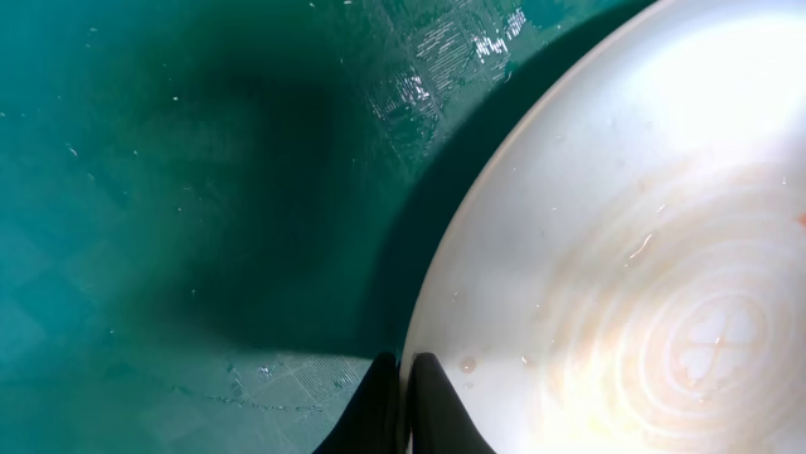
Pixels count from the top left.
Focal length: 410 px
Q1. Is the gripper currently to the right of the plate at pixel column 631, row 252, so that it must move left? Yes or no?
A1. No.

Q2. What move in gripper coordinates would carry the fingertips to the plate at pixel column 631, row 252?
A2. 0.057m right; 0.022m up; 0.018m forward.

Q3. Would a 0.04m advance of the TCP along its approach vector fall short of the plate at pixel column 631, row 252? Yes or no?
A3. No.

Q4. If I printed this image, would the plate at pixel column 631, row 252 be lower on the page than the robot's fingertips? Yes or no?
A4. No.

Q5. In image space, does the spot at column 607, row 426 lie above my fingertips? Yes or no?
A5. No.

